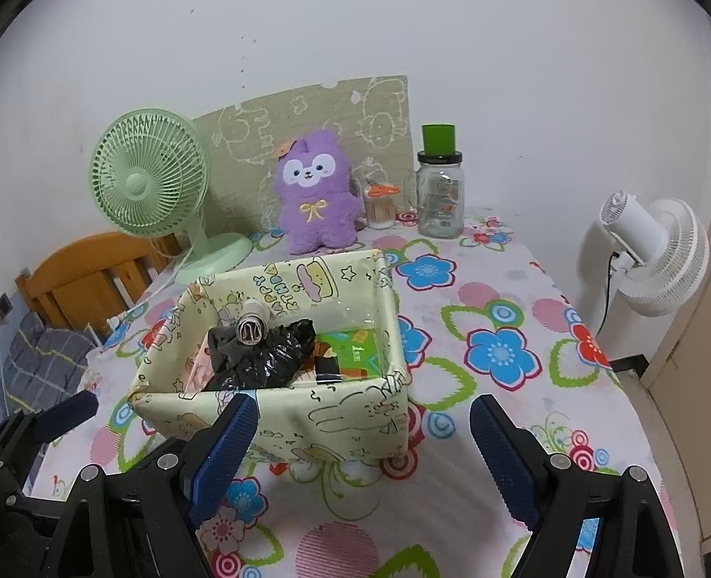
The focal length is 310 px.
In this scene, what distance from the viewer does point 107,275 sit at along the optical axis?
2.233 feet

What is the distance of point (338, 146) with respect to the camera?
0.510 meters

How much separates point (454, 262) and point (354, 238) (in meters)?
0.174

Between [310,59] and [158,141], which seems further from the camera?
[310,59]

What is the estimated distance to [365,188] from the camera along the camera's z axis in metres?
0.539

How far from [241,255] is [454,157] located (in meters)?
0.402

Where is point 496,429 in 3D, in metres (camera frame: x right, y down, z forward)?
(0.047, 0.046, 0.086)

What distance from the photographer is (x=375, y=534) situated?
158mm

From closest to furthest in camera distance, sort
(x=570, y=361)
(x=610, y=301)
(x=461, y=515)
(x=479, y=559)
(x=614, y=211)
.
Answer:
(x=479, y=559) → (x=461, y=515) → (x=570, y=361) → (x=614, y=211) → (x=610, y=301)

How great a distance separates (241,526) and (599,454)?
295 mm

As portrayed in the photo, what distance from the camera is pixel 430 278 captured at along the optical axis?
1.310 ft

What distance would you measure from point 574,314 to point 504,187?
1.185 ft

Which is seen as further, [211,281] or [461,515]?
[211,281]

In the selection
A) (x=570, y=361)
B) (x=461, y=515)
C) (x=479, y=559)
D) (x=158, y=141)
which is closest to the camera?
(x=479, y=559)

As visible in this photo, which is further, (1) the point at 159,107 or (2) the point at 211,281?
(1) the point at 159,107

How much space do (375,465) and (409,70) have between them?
59.8 centimetres

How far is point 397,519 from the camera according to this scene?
16.5 cm

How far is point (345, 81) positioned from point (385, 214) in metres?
0.268

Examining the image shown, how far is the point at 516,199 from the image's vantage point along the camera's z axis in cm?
57.5

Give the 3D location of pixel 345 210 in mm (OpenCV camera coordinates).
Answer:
(-16, -129, 493)

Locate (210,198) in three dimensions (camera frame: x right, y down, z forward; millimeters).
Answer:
(-318, -204, 597)

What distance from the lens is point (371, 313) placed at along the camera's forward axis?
30.2cm

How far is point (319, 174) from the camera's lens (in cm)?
48.0
